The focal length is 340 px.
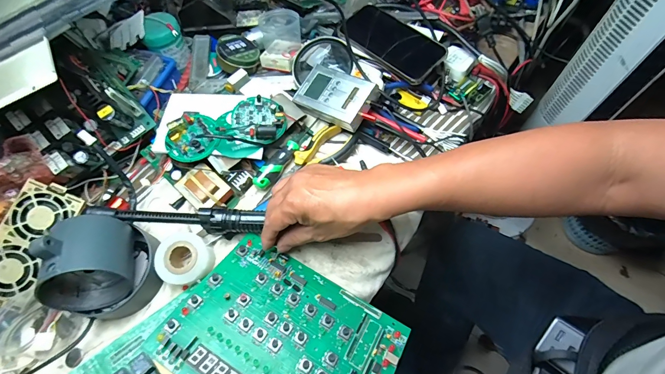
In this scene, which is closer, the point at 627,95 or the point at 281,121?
the point at 281,121

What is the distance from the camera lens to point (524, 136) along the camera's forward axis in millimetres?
322

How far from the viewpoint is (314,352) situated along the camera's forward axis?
338 millimetres

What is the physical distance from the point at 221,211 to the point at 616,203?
39.9cm

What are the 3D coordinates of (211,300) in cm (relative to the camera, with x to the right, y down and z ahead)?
(-12.6, 11.8, 35.4)

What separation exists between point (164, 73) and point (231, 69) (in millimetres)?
98

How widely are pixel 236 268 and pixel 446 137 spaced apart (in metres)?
0.335

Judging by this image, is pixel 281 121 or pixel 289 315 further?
pixel 281 121

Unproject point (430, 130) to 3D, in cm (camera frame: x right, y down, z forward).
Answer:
(14.2, -8.2, 49.3)

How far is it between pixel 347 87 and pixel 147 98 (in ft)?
0.956

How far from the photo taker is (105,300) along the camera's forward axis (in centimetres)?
37.6

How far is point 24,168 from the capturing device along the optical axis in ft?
1.279

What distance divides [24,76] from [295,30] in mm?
363

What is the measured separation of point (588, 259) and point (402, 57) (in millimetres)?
961

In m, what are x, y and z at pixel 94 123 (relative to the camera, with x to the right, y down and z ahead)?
(-0.298, -0.080, 0.425)

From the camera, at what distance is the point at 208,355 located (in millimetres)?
313

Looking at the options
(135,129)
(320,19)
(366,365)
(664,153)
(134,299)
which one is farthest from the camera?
(320,19)

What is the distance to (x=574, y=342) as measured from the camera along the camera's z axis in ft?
1.211

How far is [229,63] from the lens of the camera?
521 millimetres

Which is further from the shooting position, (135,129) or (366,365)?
(135,129)

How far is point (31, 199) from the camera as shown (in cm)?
39.5

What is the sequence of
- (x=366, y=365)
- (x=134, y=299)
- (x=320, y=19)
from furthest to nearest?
(x=320, y=19) → (x=134, y=299) → (x=366, y=365)

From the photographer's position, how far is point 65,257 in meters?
0.326
